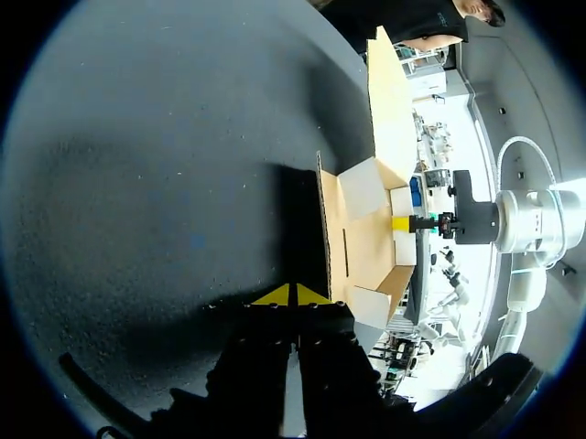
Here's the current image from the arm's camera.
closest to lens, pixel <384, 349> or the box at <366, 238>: the box at <366, 238>
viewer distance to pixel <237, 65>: 9.2 cm
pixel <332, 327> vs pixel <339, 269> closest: pixel <332, 327>
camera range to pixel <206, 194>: 7.7 cm
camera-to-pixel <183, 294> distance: 6.3 cm
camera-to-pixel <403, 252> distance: 29.1 cm
